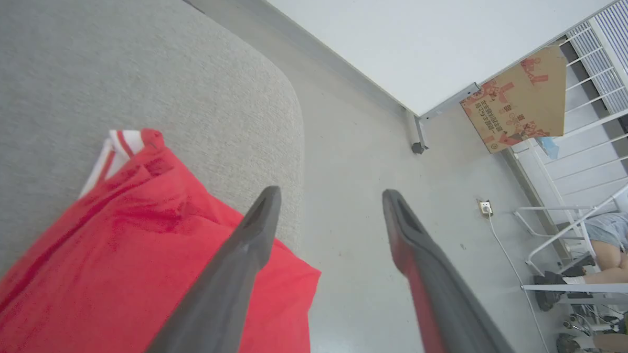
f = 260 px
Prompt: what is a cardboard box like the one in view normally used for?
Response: packing and shipping goods

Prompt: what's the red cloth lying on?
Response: It's lying on a grey fabric-covered surface with a rounded corner.

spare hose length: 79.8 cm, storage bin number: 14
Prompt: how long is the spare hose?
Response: 79.8 cm

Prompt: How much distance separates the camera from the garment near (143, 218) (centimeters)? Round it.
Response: 15 cm

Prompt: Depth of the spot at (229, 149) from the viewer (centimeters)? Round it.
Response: 25 cm

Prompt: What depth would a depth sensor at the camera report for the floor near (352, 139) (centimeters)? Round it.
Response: 103 cm

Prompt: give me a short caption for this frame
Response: Gripper above a crumpled red cloth

